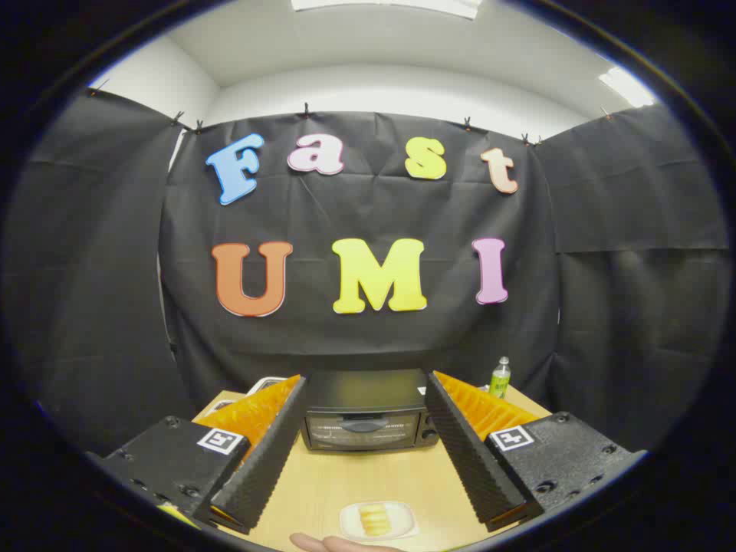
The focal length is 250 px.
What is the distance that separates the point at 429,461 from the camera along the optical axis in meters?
0.436

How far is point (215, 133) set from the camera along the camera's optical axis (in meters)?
0.882

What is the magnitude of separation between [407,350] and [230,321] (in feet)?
2.188

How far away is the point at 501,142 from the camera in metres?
1.109

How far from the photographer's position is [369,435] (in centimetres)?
45.9

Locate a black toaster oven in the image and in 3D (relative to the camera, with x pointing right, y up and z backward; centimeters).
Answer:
(364, 409), at (-0.7, -32.2, -45.9)

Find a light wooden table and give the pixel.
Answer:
(319, 487)

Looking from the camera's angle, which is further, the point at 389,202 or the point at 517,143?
the point at 517,143

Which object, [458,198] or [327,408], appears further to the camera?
[458,198]

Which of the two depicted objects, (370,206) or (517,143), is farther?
(517,143)

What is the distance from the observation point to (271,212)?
0.908 metres

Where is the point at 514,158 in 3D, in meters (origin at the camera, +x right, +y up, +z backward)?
(0.823, 0.775, -1.097)

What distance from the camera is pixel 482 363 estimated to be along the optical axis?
0.918m

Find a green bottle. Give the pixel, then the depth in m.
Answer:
(500, 377), 0.631 m

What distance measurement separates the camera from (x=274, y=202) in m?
0.913

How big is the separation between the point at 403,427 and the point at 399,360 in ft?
1.345

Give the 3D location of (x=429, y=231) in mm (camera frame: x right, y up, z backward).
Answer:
(251, 211, -993)

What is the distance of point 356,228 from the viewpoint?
0.951 metres

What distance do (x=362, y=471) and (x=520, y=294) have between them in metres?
1.000

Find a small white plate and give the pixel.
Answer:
[351,524]

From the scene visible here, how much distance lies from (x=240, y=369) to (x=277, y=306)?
32.5 centimetres
